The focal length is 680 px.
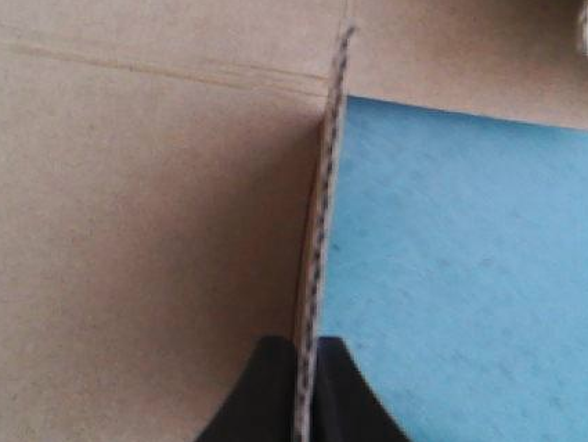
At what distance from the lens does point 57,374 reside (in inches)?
7.95

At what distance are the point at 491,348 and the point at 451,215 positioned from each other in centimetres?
4.5

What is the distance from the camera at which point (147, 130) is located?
0.196 metres

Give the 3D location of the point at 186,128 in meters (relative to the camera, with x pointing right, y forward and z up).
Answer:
(-0.031, 0.197, 0.027)

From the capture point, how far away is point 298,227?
8.08 inches

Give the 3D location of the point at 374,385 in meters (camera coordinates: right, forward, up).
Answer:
(0.025, 0.215, -0.051)

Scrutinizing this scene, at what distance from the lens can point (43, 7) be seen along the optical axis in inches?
7.34

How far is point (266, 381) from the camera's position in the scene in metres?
0.100

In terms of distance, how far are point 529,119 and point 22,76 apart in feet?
0.487

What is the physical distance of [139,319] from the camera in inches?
7.99

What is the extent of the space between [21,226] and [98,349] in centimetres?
4.2

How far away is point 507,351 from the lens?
219mm

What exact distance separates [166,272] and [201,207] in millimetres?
22

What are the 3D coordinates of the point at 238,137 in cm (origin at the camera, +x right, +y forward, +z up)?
(-1.6, 19.9, 2.4)

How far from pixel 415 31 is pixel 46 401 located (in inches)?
6.04

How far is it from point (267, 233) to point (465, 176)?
6.3cm

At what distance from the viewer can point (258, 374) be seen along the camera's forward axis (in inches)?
4.04

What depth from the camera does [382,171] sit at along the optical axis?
0.206 metres
